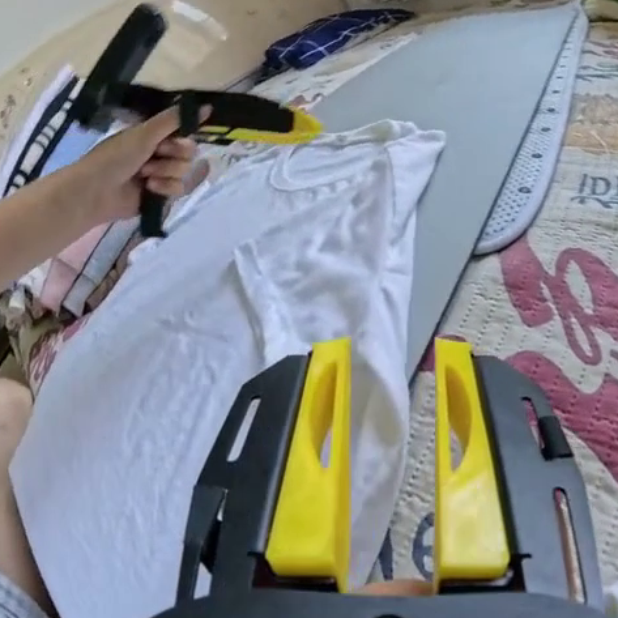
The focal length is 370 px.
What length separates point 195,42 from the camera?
70.61 inches

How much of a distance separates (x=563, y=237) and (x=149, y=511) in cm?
50.8

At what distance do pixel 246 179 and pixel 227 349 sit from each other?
457 mm

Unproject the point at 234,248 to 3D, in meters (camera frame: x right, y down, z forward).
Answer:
(-0.114, -0.091, 0.563)

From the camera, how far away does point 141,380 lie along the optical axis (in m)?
0.47

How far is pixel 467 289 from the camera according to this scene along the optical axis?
0.33m

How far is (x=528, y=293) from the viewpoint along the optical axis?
0.991 feet

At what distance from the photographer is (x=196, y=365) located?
426 millimetres

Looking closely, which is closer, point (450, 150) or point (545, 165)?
point (545, 165)

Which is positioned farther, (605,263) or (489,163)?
(489,163)

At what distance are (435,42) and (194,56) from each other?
1395mm

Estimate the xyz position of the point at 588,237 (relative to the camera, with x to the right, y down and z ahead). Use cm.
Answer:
(27.9, -8.3, 30.2)

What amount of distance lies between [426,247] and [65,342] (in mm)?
771

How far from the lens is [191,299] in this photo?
528 mm

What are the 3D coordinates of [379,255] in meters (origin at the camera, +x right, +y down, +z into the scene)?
(0.076, -0.060, 0.399)

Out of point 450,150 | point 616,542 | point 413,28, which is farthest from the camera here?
point 413,28

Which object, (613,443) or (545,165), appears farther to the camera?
(545,165)

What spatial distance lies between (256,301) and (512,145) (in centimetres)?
40.4

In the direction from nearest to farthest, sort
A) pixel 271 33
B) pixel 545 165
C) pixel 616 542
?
pixel 616 542
pixel 545 165
pixel 271 33

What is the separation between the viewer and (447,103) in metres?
0.61

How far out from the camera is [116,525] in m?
0.34

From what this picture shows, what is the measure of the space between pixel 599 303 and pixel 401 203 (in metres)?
0.26

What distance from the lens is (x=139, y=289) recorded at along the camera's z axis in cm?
65.6
